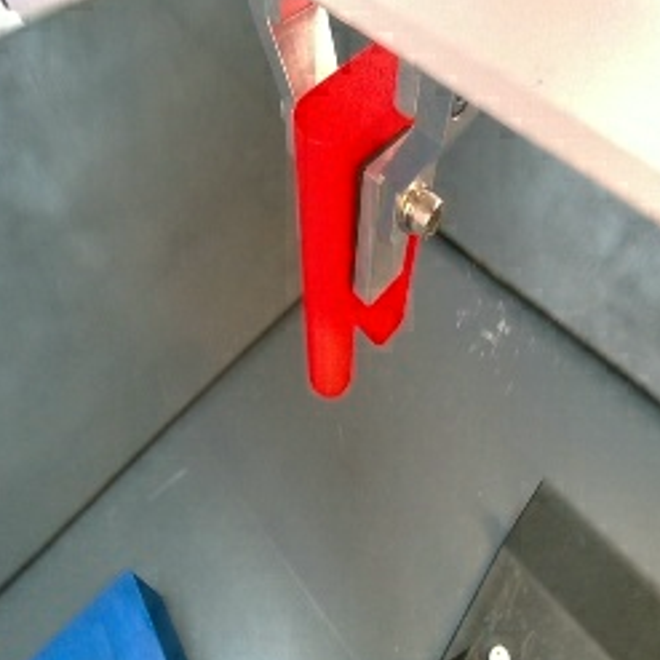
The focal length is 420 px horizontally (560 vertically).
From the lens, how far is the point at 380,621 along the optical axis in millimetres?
250

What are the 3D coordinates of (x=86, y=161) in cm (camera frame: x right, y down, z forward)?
(-15.9, -8.2, 26.8)

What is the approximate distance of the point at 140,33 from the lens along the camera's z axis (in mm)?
283

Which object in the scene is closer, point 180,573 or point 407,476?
point 180,573

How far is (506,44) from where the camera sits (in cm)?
6.4

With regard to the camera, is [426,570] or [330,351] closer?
[330,351]

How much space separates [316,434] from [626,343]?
24.0 centimetres

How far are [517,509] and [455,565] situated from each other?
53 millimetres

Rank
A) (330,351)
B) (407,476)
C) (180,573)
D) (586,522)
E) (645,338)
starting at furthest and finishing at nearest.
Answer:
(645,338) → (407,476) → (180,573) → (586,522) → (330,351)

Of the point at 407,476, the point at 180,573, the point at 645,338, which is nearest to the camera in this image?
the point at 180,573

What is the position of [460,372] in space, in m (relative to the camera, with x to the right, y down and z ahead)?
(0.103, 0.025, 0.331)

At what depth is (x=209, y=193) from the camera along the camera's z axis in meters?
0.312

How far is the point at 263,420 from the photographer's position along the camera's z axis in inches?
12.27

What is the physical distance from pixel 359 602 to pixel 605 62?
0.820 feet

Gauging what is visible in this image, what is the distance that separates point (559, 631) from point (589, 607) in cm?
2.0

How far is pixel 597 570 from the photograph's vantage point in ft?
0.781

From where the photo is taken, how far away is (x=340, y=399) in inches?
12.60

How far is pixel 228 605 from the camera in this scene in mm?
254

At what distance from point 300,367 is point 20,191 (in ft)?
0.672

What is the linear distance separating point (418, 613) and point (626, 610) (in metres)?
0.113

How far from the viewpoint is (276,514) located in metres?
0.280

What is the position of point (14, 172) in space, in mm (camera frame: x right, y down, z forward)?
(-191, -72, 248)

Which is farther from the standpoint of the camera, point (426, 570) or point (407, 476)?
point (407, 476)
